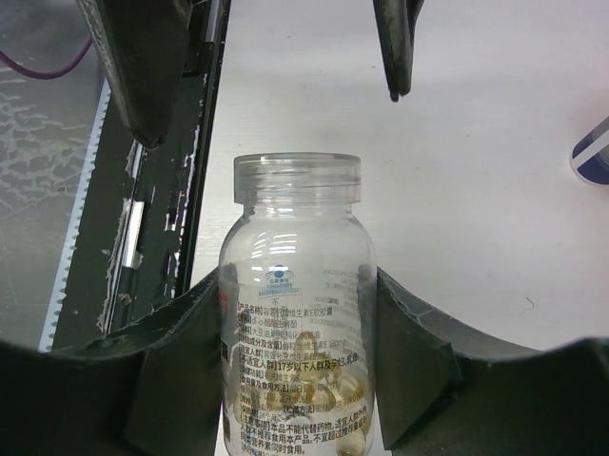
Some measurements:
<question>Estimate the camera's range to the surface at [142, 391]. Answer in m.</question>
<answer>Approx. 0.061 meters</answer>
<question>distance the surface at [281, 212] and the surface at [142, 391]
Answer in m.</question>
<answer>Approx. 0.055 meters</answer>
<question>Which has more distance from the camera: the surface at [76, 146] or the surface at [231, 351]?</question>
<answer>The surface at [76, 146]</answer>
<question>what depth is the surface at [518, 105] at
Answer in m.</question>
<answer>Approx. 0.373 meters</answer>
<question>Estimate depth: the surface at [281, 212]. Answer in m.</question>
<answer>Approx. 0.101 meters</answer>
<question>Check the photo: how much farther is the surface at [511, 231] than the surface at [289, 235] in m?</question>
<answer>Approx. 0.237 meters</answer>
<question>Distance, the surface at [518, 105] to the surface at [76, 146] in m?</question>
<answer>Approx. 0.475 meters</answer>
